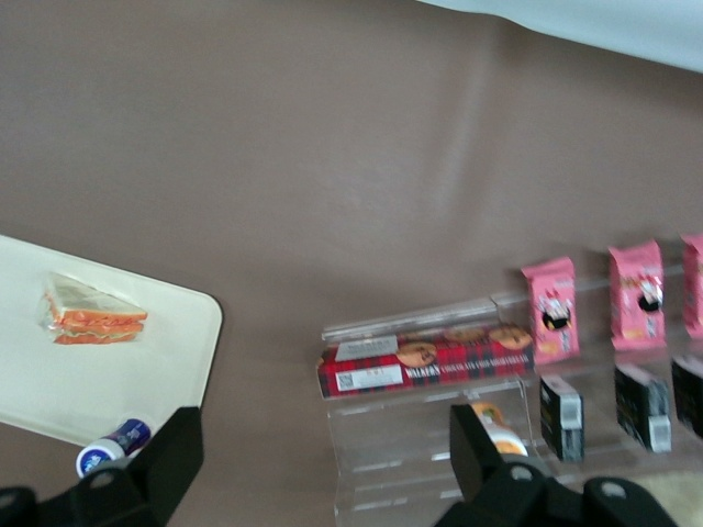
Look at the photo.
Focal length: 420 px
Estimate depth: the tray seen at (x=144, y=378). Report lengths in cm. Roughly is fine. Don't use digits. sixty-one centimetres
Find the depth of point (x=678, y=194). Report lengths in cm. Roughly is fine. Don't use digits. fifty-five centimetres
Quick one: depth of point (x=513, y=211)? Report lengths in cm. Roughly is fine. Don't use digits. fifty-six centimetres
Measure the straight-line distance from the tray seen at (x=144, y=378) to point (x=267, y=40). Report lengths in cm. Roughly is fine. Don't use digits. fifty centimetres
What's the range from the camera to point (x=442, y=352)? Report lengths in cm. Roughly is fine. Don't use digits. forty-seven centimetres
Tell me how far into the scene point (x=41, y=136) sits, measured from the camera. Report lengths in cm. Roughly is fine. Don't use digits. sixty centimetres
Point (x=167, y=224) — depth? Report lengths in cm. Roughly is fine. Don't use digits. fifty-nine centimetres
Range to point (x=51, y=414)? Report lengths in cm. Roughly is fine. Don't use digits. sixty-two centimetres
